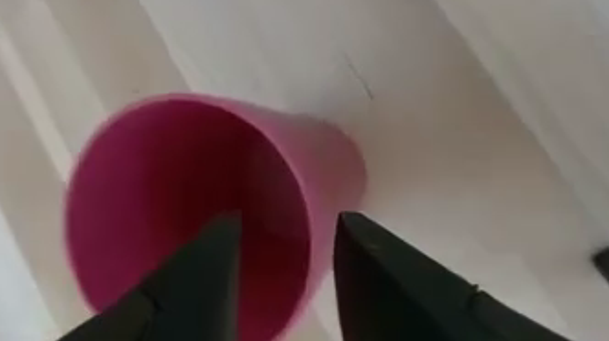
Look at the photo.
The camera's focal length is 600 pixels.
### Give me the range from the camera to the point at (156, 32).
~292 mm

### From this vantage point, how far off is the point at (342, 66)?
~272 mm

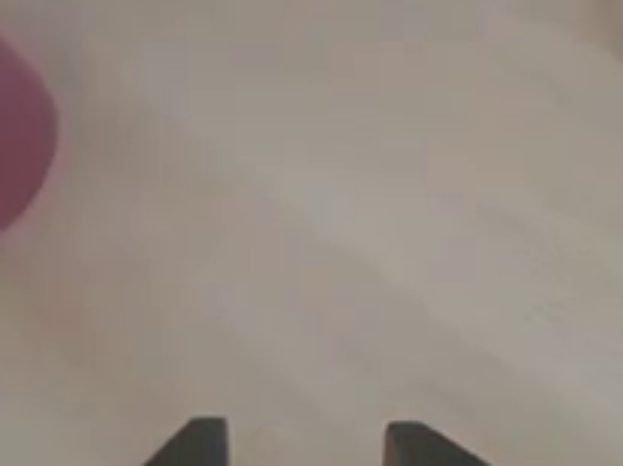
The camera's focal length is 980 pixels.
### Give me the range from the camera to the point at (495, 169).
~261 mm

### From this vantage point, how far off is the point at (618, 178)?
~256 mm

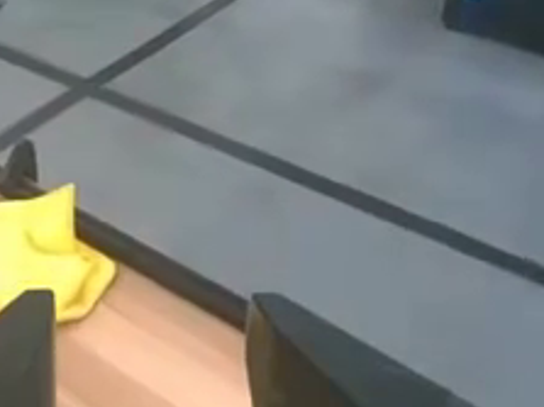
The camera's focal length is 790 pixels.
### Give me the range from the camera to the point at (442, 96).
~2731 mm

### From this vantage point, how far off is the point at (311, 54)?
~2854 mm

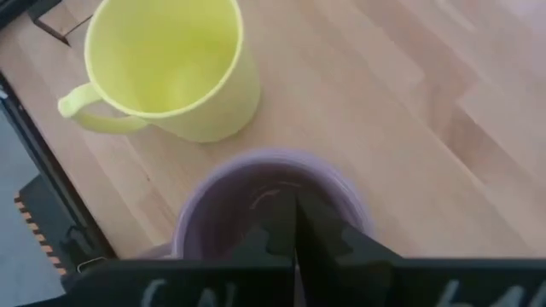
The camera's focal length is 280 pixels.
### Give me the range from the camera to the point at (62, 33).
~443 mm

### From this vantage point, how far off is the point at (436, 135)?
~356 mm

